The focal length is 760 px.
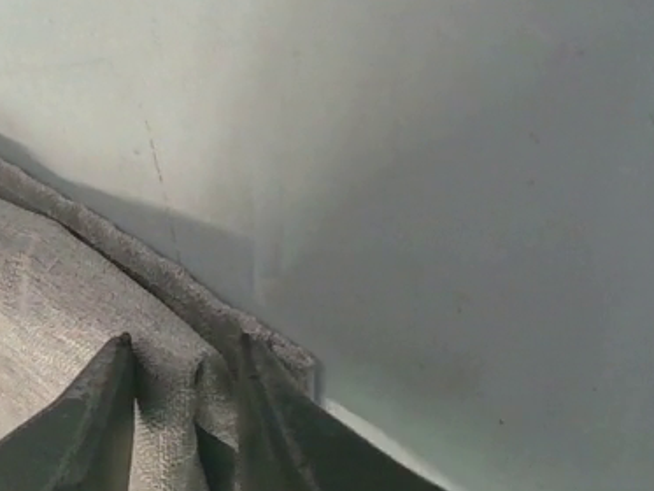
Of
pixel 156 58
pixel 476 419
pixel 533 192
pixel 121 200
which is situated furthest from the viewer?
pixel 121 200

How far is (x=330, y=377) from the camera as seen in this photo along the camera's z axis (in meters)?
0.14

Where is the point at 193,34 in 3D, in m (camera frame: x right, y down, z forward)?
(-0.024, -0.037, 0.132)

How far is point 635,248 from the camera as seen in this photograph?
0.311ft

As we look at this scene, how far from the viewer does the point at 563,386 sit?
10.8 centimetres

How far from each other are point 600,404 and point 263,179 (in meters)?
0.06

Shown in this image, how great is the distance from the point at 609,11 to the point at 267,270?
75 mm

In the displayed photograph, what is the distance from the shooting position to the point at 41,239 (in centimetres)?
17.7

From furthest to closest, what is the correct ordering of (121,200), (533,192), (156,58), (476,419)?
(121,200) > (156,58) > (476,419) > (533,192)

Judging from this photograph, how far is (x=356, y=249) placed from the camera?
12.5 cm

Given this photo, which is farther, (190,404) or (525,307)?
(190,404)

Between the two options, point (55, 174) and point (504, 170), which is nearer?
point (504, 170)

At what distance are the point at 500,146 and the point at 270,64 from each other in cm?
4.1

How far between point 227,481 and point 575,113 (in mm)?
111

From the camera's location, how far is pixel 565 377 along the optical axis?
108mm

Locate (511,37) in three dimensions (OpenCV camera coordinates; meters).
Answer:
(0.021, -0.025, 0.095)

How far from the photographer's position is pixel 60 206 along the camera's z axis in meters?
0.19

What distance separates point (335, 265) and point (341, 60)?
1.36 inches

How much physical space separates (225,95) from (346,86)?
0.03 meters

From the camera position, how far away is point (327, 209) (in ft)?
0.41

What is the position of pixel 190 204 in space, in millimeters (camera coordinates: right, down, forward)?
(-28, -8, 151)

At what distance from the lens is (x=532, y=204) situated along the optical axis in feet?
0.33
